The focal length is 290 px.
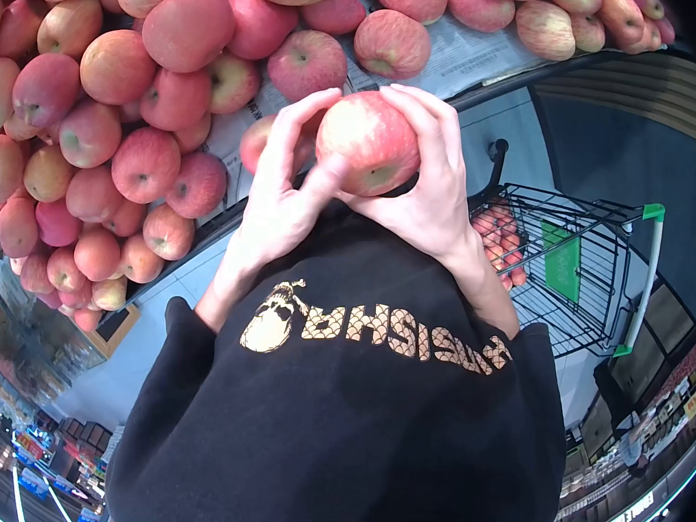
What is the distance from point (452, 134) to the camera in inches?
6.93

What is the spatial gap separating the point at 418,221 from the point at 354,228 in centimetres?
8.5

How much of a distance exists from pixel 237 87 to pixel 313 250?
0.186 m

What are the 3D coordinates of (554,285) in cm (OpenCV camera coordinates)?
(71.7, 7.8, 78.7)

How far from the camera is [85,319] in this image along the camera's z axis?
405 mm

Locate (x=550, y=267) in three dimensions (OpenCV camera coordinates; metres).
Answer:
(0.680, 0.016, 0.774)

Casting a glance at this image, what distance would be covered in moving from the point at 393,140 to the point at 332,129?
0.132 ft

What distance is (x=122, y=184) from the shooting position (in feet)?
0.690

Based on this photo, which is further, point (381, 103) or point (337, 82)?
point (337, 82)

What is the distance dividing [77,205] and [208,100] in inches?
7.59

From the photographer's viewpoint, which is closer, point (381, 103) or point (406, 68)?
point (381, 103)

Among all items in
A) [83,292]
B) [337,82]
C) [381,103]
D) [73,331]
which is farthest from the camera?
[73,331]

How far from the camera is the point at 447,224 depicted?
20.9cm

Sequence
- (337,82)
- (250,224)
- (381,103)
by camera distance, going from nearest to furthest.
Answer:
(381,103), (250,224), (337,82)

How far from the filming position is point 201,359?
216 millimetres

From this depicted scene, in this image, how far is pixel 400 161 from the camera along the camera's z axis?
180 millimetres

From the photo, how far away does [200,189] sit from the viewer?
284mm

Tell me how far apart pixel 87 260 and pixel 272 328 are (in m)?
0.293

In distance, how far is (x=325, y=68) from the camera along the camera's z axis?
0.712 feet

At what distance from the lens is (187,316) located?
0.257 metres

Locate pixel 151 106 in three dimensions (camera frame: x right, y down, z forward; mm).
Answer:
(-175, -146, 187)

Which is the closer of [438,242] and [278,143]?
[278,143]

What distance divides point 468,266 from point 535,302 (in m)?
0.901
